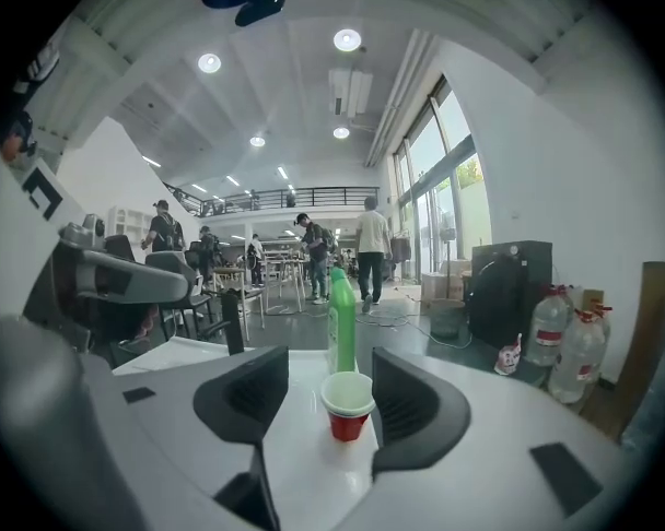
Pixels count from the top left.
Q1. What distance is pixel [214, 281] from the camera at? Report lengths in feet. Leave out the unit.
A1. 4.5

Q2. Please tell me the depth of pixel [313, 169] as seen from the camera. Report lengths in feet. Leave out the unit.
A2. 19.1

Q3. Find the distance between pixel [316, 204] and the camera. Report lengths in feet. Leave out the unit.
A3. 19.4

